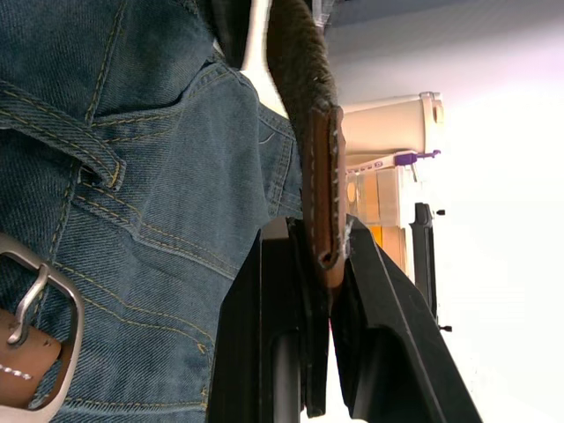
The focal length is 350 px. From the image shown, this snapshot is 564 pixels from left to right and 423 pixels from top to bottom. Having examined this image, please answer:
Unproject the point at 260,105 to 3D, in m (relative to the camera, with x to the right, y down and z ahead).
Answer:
(-0.017, -0.089, 0.298)

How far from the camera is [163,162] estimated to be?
170mm

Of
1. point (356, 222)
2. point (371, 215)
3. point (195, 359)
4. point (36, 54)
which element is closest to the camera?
point (356, 222)

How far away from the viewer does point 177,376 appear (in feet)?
0.55

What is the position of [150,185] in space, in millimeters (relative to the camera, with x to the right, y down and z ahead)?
(-60, -11, 160)

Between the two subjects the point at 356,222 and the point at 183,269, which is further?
the point at 183,269

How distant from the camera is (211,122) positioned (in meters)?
0.22

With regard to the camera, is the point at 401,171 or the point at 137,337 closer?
the point at 137,337

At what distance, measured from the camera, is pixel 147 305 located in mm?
157

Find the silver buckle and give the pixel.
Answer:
[44, 300]

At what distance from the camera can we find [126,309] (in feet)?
0.47

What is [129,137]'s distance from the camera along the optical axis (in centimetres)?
14.8

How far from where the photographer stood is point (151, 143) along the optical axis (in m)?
0.16

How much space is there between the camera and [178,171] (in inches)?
7.26

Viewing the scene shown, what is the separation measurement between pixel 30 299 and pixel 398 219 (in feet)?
1.30

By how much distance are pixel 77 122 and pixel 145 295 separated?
0.257 feet

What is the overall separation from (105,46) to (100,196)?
6.3 centimetres
